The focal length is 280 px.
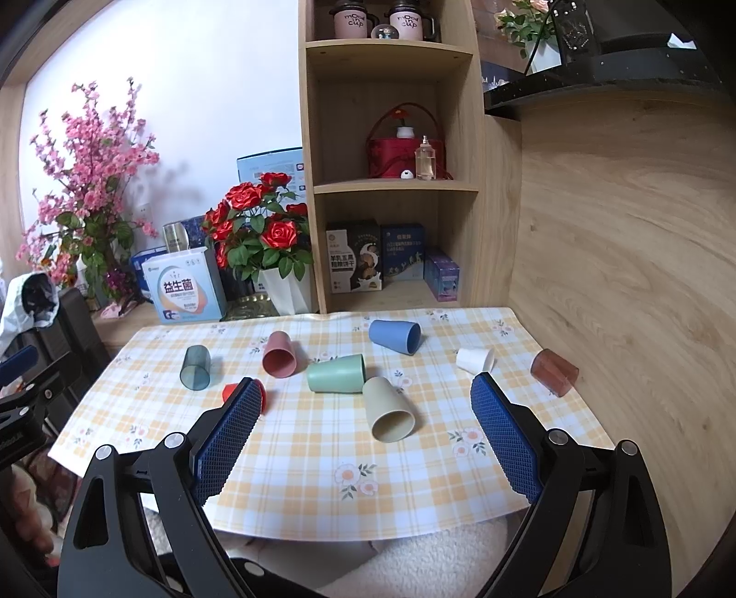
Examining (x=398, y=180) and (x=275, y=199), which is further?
(x=398, y=180)

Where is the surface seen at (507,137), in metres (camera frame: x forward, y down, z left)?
(0.567, -0.430, -0.370)

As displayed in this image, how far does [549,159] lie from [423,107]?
477 mm

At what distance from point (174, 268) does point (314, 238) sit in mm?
505

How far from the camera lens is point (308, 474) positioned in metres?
0.373

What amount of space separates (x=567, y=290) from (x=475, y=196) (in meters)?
0.338

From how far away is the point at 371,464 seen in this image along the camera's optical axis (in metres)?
0.390

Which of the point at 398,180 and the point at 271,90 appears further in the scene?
the point at 271,90

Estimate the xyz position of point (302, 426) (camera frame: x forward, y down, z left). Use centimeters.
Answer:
(45.9, 21.1, 10.6)

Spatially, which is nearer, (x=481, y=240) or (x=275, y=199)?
(x=275, y=199)

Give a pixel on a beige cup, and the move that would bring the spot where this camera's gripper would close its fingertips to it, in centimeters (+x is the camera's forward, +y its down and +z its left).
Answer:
(390,410), offset (27.3, 11.8, -3.9)

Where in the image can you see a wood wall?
(621, 253)

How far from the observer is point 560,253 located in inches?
20.21

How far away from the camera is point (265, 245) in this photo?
633 mm

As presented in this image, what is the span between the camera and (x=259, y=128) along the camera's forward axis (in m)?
0.830

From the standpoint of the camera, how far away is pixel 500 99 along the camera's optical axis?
0.459 metres

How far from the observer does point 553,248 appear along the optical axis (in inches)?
21.19

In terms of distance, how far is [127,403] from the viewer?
47.0cm

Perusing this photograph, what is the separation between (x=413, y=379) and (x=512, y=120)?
68.6 centimetres
